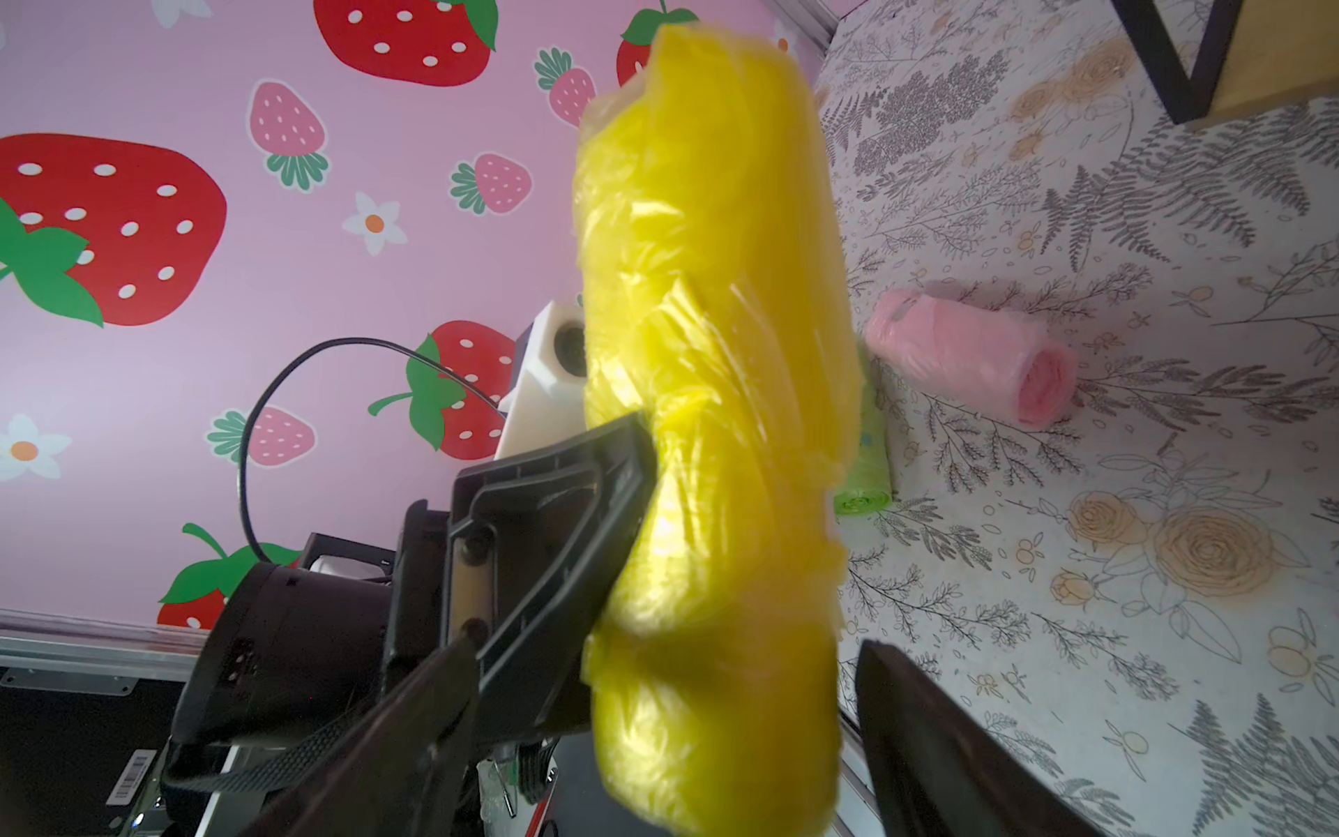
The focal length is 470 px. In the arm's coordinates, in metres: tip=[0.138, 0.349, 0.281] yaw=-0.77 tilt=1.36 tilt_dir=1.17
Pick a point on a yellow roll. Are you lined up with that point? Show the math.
Yellow roll: pixel (718, 315)
Going straight down, the gripper lands at: (1193, 762)
Error right in the picture ≈ 0.051 m (measured parallel to the ground, though from here the point appears left of the landing spot)
Error up in the picture ≈ 0.040 m
Picture right, in the arm's axes = (cos(yaw), sin(yaw)) = (cos(-0.77), sin(-0.77)) = (0.718, -0.696)
Picture up, in the arm's axes = (-sin(yaw), cos(yaw)) = (0.696, 0.718)
Move = error right × picture right + error up × picture up = 0.051 × (0.718, -0.696) + 0.040 × (0.696, 0.718) = (0.064, -0.007) m
New position = tip + move = (0.138, 0.349) + (0.064, -0.007) = (0.202, 0.342) m
Length of the move = √(0.064² + (-0.007)²) = 0.064 m
Lined up (within 0.02 m)? 0.064 ≥ 0.02, so no
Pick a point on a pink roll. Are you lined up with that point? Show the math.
Pink roll: pixel (983, 358)
Going straight down, the gripper lands at: (1193, 762)
Error right in the picture ≈ 0.020 m (measured parallel to the ground, though from here the point appears left of the landing spot)
Error up in the picture ≈ 0.180 m
Picture right, in the arm's axes = (cos(yaw), sin(yaw)) = (cos(-0.77), sin(-0.77)) = (0.718, -0.696)
Picture up, in the arm's axes = (-sin(yaw), cos(yaw)) = (0.696, 0.718)
Move = error right × picture right + error up × picture up = 0.020 × (0.718, -0.696) + 0.180 × (0.696, 0.718) = (0.140, 0.115) m
New position = tip + move = (0.138, 0.349) + (0.140, 0.115) = (0.278, 0.464) m
Length of the move = √(0.140² + 0.115²) = 0.181 m
Lined up (within 0.02 m)? 0.181 ≥ 0.02, so no
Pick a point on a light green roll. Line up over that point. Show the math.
Light green roll: pixel (867, 492)
Going straight down, the gripper lands at: (1193, 762)
Error right in the picture ≈ -0.092 m
Error up in the picture ≈ 0.158 m
Picture right, in the arm's axes = (cos(yaw), sin(yaw)) = (cos(-0.77), sin(-0.77)) = (0.718, -0.696)
Picture up, in the arm's axes = (-sin(yaw), cos(yaw)) = (0.696, 0.718)
Move = error right × picture right + error up × picture up = -0.092 × (0.718, -0.696) + 0.158 × (0.696, 0.718) = (0.044, 0.177) m
New position = tip + move = (0.138, 0.349) + (0.044, 0.177) = (0.182, 0.526) m
Length of the move = √(0.044² + 0.177²) = 0.182 m
Lined up to begin with (within 0.02 m)? 0.182 ≥ 0.02, so no
